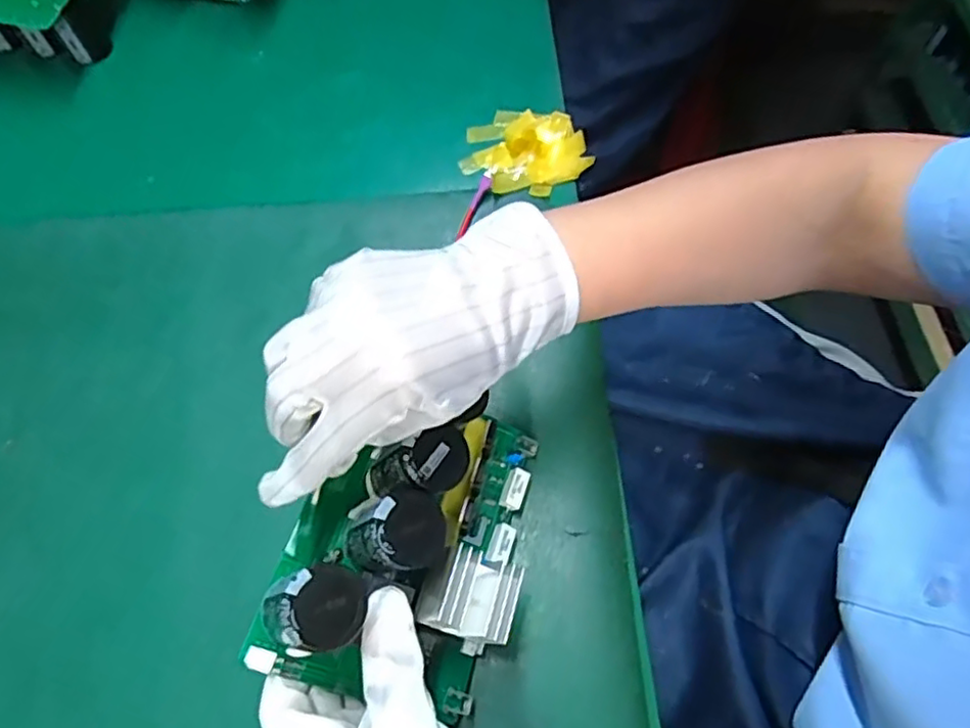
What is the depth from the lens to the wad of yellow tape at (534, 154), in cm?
48.4
